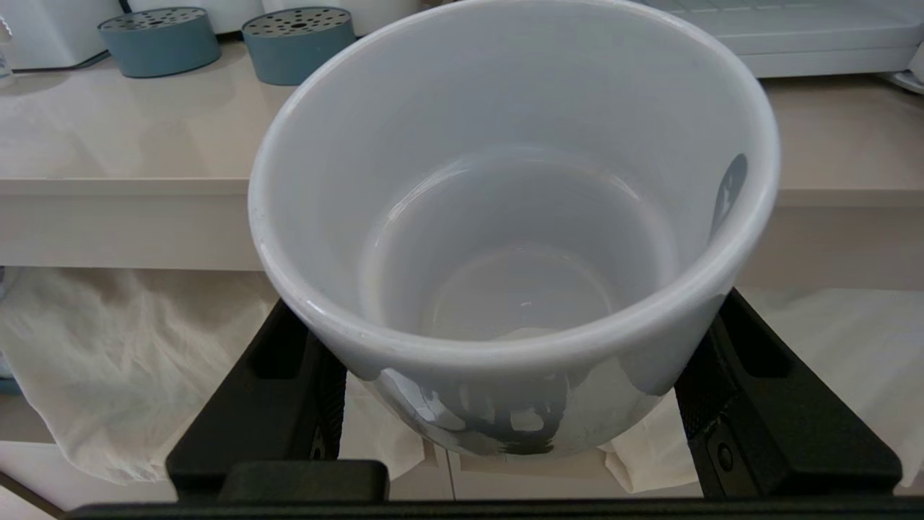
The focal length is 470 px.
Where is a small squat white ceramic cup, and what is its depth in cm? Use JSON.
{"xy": [517, 165], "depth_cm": 12.2}
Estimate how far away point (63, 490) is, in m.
0.871
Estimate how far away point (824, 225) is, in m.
0.339
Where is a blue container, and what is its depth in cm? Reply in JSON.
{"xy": [293, 37], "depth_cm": 47.2}
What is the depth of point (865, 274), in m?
0.369
